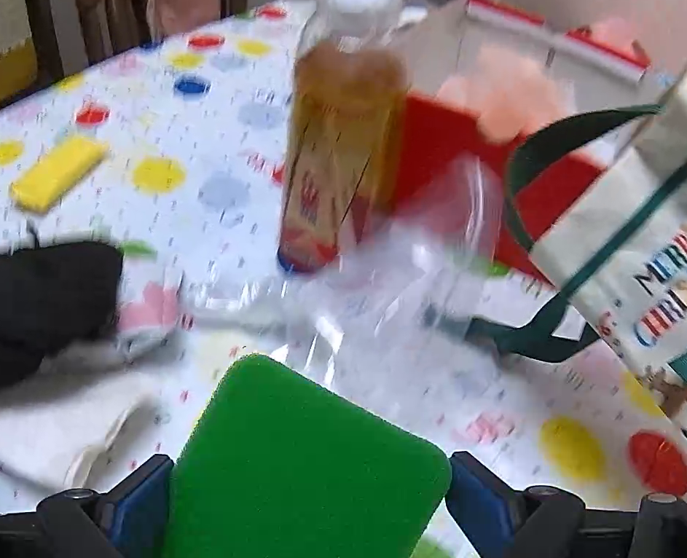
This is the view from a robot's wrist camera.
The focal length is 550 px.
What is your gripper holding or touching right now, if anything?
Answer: A green, sponge-like block is held between the gripper's jaws.
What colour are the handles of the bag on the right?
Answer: Dark green
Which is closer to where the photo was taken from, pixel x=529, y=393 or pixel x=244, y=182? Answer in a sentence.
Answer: Between pixel x=529, y=393 and pixel x=244, y=182, the one more in the foreground is pixel x=529, y=393.
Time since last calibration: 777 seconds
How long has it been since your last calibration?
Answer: It has been 777 seconds since my last calibration.
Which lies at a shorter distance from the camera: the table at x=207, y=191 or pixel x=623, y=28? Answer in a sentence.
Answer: Of pixel x=623, y=28 and the table at x=207, y=191, the one nearer the lens is the table at x=207, y=191.
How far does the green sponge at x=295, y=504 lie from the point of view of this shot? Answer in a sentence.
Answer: The image puts the green sponge at x=295, y=504 at a depth of 126 mm.
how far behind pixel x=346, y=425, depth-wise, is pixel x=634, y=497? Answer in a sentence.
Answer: Compared with pixel x=346, y=425, pixel x=634, y=497 is farther from the lens by 130 mm.
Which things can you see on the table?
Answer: Bottle, clear plastic bag, yellow block, red box, Christmas bag, black cloth-like item, white cloth or tissue
